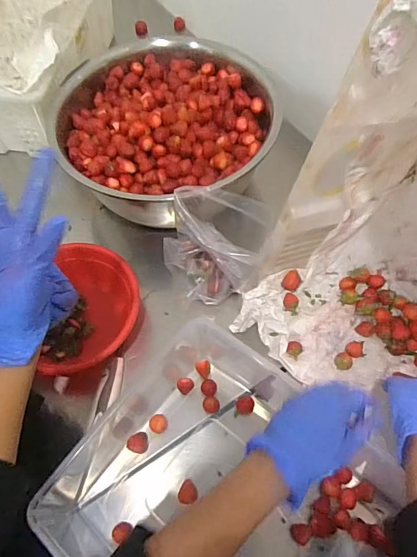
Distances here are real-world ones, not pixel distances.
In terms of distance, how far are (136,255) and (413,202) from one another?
0.51 meters

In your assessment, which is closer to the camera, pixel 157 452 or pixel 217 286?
pixel 157 452

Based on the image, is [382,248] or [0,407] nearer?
[0,407]

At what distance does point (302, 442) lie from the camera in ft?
1.13

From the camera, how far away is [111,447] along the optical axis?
559mm

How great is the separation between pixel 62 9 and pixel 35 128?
0.23m

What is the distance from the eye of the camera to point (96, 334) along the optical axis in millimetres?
656

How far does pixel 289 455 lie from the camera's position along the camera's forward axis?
1.099 ft

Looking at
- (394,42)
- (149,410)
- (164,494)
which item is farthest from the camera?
(149,410)

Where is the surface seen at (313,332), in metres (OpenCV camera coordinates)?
(0.149, 0.077, 0.591)

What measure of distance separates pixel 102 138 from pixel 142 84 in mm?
164

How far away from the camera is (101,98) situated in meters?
0.76

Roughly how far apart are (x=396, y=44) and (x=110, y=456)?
0.56 m

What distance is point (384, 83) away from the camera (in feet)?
1.23

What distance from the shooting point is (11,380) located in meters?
0.34

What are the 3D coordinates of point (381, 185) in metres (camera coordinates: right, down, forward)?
(0.225, -0.122, 0.542)

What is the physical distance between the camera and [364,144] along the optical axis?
1.514 feet

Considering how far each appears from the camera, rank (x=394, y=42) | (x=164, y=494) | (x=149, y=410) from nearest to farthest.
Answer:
(x=394, y=42)
(x=164, y=494)
(x=149, y=410)

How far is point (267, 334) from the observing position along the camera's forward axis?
0.60 m

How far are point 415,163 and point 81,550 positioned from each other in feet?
2.04

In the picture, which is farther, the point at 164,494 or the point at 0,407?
the point at 164,494

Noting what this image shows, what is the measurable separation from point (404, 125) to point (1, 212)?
1.382 ft

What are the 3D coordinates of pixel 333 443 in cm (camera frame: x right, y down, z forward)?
(10.2, 13.4, 33.9)
